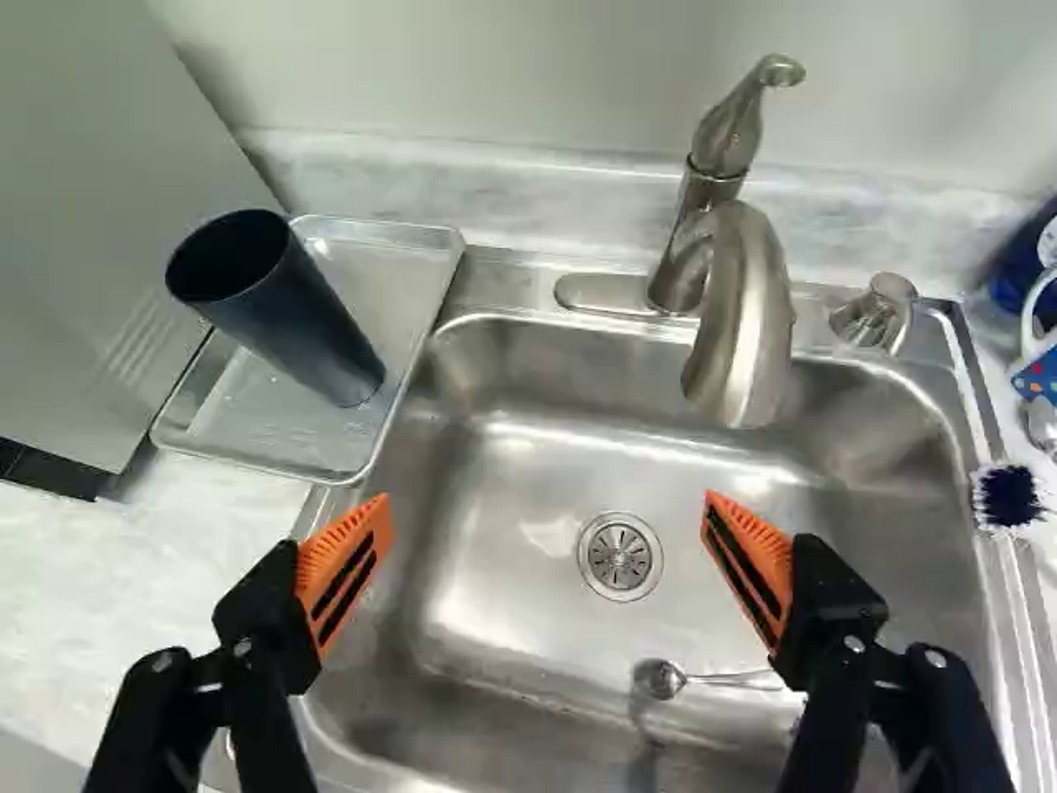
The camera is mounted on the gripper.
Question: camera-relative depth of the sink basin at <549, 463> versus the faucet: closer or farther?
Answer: farther

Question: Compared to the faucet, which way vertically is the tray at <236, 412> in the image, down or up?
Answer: down

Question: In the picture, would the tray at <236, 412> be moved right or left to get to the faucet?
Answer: right

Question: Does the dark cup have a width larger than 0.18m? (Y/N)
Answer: N

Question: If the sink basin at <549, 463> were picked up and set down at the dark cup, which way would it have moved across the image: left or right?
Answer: left

